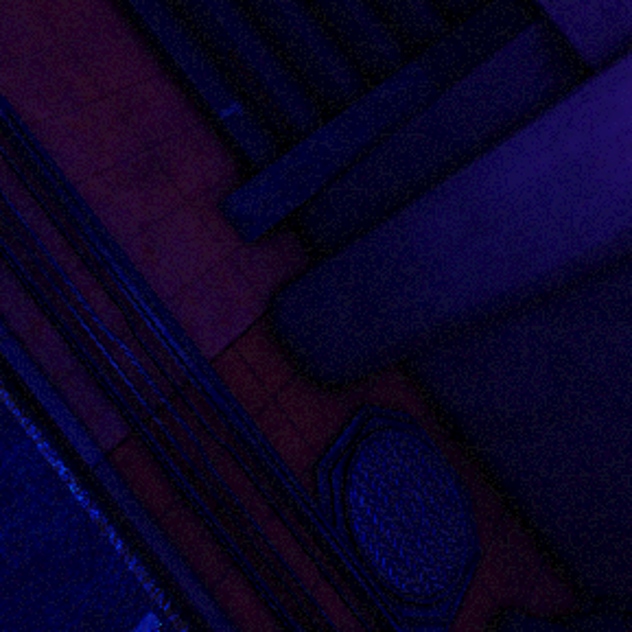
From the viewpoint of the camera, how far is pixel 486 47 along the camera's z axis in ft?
27.8

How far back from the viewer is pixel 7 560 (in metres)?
4.96

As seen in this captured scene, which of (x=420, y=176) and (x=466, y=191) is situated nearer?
(x=466, y=191)

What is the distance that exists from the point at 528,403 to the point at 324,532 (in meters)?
3.44

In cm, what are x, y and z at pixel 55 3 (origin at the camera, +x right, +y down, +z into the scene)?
(-278, -336, 694)

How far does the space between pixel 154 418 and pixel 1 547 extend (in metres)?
1.44

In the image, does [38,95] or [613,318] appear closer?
[38,95]

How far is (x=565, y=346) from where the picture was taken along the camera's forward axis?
7.18 metres

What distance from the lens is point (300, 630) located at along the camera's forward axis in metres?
5.99

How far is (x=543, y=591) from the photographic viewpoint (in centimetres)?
834

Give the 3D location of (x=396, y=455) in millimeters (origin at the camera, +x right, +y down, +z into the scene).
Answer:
(782, 1399, 7508)

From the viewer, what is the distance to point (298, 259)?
25.8 ft

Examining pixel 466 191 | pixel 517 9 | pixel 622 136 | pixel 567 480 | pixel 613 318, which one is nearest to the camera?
pixel 622 136

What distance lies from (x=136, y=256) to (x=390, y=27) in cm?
461

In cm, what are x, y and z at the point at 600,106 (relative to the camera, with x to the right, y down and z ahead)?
(188, -144, 490)

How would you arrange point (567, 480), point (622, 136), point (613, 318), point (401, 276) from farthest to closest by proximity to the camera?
1. point (567, 480)
2. point (613, 318)
3. point (401, 276)
4. point (622, 136)

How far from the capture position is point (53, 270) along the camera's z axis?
5804 millimetres

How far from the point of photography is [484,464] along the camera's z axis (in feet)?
27.8

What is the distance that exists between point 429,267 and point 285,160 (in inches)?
99.0

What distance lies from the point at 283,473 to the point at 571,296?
135 inches

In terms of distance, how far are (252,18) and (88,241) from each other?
461 cm

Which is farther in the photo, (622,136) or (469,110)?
(469,110)

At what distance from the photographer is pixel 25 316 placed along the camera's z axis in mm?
5487
